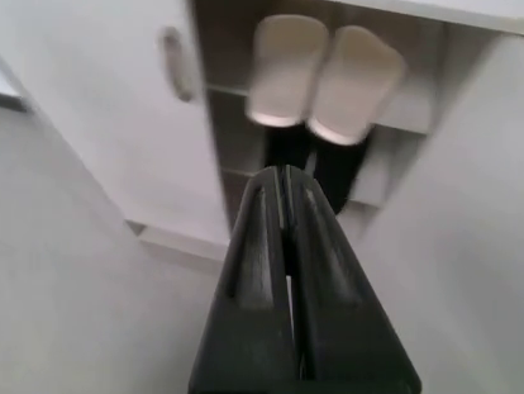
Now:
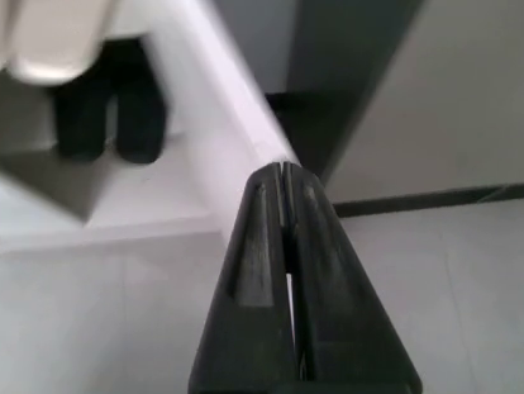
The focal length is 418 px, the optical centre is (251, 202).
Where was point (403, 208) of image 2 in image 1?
hidden
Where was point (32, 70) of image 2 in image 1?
[321, 130]
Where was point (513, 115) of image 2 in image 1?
out of view
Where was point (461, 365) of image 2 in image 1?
out of view
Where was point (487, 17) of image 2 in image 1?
out of view
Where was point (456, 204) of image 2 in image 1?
out of view
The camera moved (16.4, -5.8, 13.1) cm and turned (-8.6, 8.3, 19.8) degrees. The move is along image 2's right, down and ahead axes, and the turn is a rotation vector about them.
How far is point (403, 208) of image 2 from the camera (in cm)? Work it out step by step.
Same point in image 1: hidden, so can't triangulate
Depth ≈ 99.3 cm
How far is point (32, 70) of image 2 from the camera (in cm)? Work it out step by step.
Same point in image 1: (321, 130)
Lens distortion: small
Corrected for the turn = (321, 130) rotated by (8.6, -8.3, -19.8) degrees = (222, 55)
Disparity in x = 222 - 32 = 190 px
Pixels from centre = 222 - 251 = -29 px
Depth = (focal length · move right - pixels from centre · move ahead) / disparity = (418 · 16.4 - (-29) · 13.1) / 190 = (6855.2 - (-379.9)) / 190 = 7235.1 / 190 = 38.1 cm
